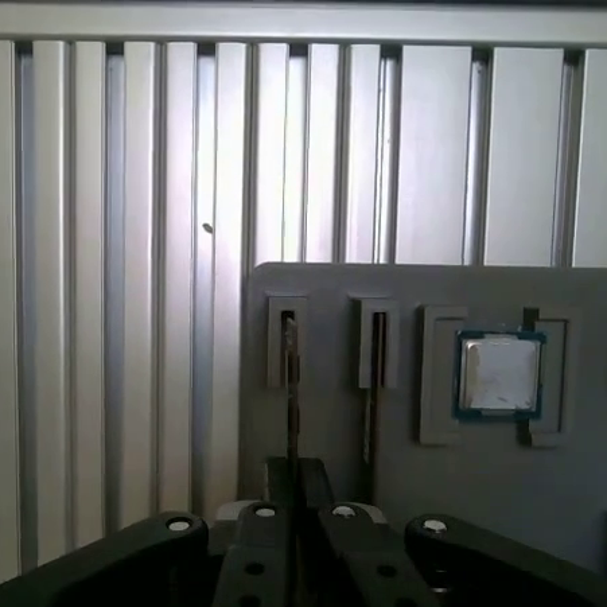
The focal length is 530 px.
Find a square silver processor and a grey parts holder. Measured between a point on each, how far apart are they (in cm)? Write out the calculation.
Square silver processor: at (500, 380), depth: about 21.7 cm
Grey parts holder: at (539, 481), depth: about 23.1 cm
Offset in the image plane: about 5.2 cm
Depth offset = 23.1 - 21.7 = 1.4 cm
Total distance = sqrt(offset in the image plane^2 + depth offset^2) = sqrt(5.2^2 + 1.4^2) = 5.4 cm
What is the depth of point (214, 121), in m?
0.23
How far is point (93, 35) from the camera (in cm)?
22.7
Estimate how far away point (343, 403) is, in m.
0.23
